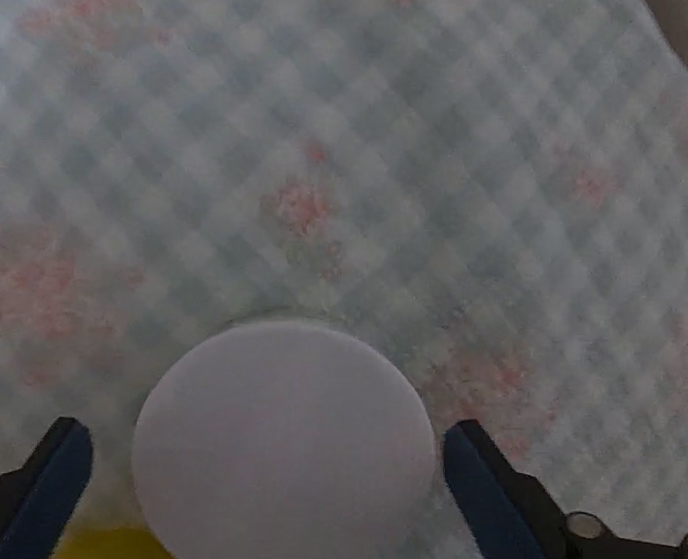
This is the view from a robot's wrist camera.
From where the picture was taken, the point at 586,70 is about 14.3 centimetres away.
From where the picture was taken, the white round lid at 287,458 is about 9.8 centimetres away.
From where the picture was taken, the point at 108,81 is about 12.2 centimetres away.
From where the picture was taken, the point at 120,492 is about 12.5 centimetres away.
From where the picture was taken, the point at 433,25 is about 13.5 centimetres away.
